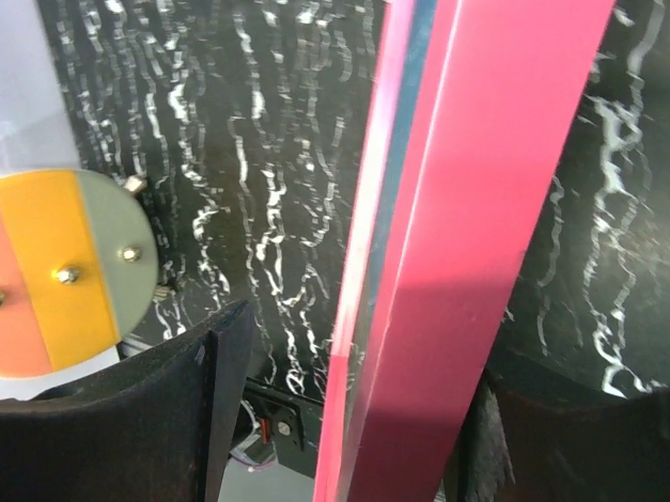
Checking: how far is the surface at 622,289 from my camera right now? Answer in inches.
12.6
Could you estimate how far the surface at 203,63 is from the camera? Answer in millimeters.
495
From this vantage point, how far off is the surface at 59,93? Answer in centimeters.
68.2
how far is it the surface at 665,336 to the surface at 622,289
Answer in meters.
0.043
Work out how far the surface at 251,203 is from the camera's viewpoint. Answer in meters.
0.519
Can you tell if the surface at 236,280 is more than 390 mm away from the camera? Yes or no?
yes
